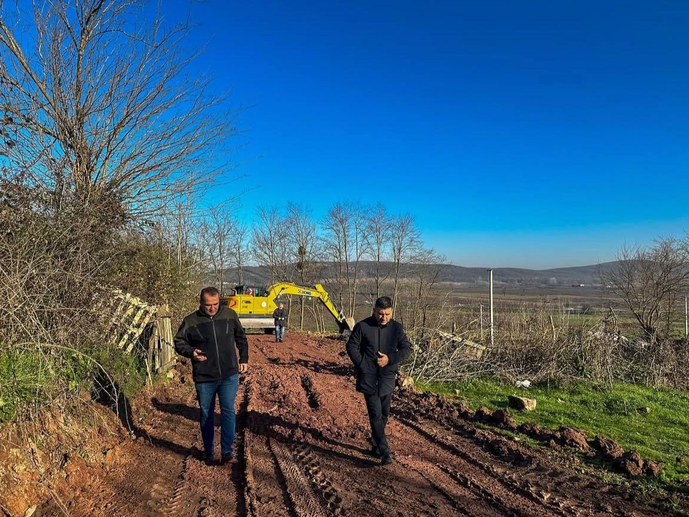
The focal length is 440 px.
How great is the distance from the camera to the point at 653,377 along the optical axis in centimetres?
1232

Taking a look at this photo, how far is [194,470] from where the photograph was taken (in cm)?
473

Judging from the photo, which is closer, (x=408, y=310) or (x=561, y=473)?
(x=561, y=473)

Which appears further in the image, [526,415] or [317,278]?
[317,278]

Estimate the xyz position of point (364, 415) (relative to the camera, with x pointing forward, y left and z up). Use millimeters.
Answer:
(6948, -317, -2482)

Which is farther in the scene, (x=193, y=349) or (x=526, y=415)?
(x=526, y=415)

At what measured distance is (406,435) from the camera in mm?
6112

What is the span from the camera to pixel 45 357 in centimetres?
416

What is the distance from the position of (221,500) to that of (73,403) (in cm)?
205

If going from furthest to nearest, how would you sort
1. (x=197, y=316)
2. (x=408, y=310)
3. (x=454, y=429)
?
1. (x=408, y=310)
2. (x=454, y=429)
3. (x=197, y=316)

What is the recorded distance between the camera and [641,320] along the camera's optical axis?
1702 cm

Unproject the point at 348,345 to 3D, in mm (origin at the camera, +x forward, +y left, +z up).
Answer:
(4906, -39, -973)

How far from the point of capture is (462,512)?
3938 mm

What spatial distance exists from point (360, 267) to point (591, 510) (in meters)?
37.2

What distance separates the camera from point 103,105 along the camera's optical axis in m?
7.25

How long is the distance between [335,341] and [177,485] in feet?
45.5

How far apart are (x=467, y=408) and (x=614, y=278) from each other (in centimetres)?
1369

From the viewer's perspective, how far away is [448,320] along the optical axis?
14076 millimetres

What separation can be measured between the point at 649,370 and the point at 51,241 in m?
14.5

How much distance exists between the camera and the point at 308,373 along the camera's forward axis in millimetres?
10148

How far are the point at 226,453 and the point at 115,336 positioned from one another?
3282 mm

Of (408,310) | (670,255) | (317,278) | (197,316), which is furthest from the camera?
(317,278)

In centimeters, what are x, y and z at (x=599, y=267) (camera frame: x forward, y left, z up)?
(2170, -1253, -45)
